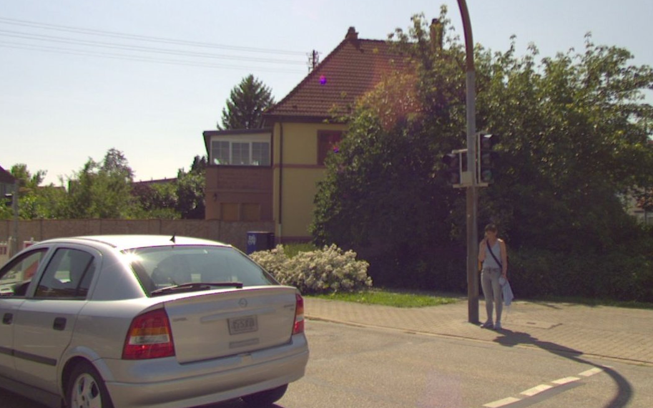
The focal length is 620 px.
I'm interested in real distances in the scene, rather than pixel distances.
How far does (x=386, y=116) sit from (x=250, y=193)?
10.5 metres

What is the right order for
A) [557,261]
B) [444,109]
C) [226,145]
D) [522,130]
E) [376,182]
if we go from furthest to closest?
[226,145], [444,109], [376,182], [522,130], [557,261]

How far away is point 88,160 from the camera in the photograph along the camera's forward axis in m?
35.4

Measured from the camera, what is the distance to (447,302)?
43.9 feet

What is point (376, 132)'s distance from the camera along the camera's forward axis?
20.0 metres

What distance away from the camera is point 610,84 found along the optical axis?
18.7 m

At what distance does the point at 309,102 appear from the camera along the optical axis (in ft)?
91.9

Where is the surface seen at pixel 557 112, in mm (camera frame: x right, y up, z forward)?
(6436, 2477, 17204)

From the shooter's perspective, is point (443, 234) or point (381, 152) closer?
point (443, 234)

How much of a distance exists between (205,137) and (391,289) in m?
13.5

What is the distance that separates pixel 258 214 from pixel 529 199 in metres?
14.5

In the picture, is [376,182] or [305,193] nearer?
[376,182]

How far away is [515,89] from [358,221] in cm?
589

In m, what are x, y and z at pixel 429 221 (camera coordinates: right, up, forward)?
(3.07, -0.52, 18.25)

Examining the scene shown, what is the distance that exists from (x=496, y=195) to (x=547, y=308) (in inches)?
184

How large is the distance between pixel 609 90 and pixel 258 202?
612 inches

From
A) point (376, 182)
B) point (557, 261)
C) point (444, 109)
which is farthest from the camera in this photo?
point (444, 109)

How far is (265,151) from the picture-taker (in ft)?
109

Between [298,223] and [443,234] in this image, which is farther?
[298,223]

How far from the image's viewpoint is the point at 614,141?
15.5 m

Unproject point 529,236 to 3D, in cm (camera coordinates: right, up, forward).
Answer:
(583, -89, 1773)

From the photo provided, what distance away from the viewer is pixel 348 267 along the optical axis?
1469 cm

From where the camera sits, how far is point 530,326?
32.5 ft
